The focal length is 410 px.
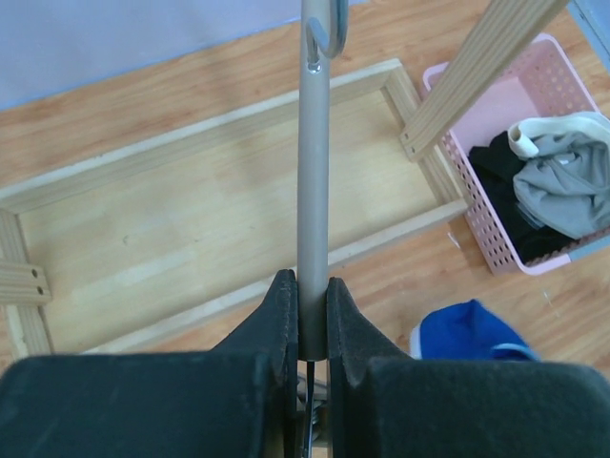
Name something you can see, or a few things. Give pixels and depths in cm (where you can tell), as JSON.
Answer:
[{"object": "grey metal hanger rod", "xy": [313, 172]}, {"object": "grey briefs", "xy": [576, 186], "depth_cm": 49.7}, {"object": "pink plastic basket", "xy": [480, 224], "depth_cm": 52.9}]

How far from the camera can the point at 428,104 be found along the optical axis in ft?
1.578

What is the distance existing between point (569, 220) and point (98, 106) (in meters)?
0.647

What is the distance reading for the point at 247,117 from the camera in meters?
0.547

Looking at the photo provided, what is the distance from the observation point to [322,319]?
0.129 metres

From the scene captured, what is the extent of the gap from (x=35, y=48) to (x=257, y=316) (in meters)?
0.576

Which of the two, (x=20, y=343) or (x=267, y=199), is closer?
(x=20, y=343)

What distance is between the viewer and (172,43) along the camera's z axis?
0.593 m

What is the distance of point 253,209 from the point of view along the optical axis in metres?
0.557

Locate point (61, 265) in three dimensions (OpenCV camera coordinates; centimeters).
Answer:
(-30.6, 4.6, 52.5)

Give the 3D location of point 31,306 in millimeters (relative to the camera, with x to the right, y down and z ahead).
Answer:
(-322, 92, 491)

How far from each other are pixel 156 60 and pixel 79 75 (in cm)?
10.7

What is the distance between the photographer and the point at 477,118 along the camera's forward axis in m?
0.612

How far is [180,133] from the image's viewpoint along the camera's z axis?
1.740 feet

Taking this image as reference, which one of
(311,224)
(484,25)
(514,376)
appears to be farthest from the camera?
(484,25)

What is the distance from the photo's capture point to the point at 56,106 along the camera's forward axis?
589 millimetres

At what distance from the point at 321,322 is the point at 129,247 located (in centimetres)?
46.8

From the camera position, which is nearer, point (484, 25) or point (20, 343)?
point (484, 25)
